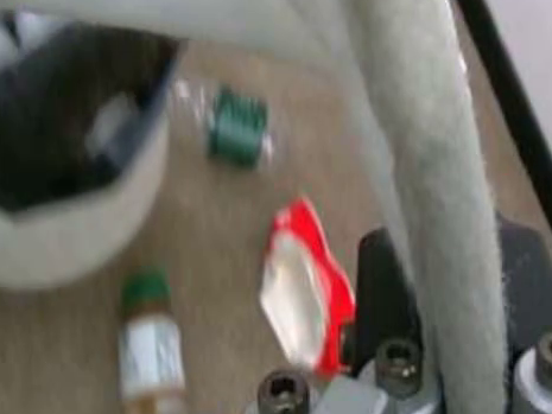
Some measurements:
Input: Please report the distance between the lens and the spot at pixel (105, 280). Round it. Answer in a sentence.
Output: Along the camera's viewing axis, the spot at pixel (105, 280) is 23 in out.
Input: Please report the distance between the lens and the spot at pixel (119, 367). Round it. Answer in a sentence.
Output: Along the camera's viewing axis, the spot at pixel (119, 367) is 22 in out.
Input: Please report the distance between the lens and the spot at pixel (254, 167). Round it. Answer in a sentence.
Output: Along the camera's viewing axis, the spot at pixel (254, 167) is 28 in out.
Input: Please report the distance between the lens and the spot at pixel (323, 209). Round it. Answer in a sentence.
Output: Along the camera's viewing axis, the spot at pixel (323, 209) is 28 in out.
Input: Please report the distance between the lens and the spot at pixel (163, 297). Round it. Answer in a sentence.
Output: Along the camera's viewing axis, the spot at pixel (163, 297) is 22 in out.
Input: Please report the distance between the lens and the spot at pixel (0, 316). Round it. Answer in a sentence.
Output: Along the camera's viewing axis, the spot at pixel (0, 316) is 21 in out.
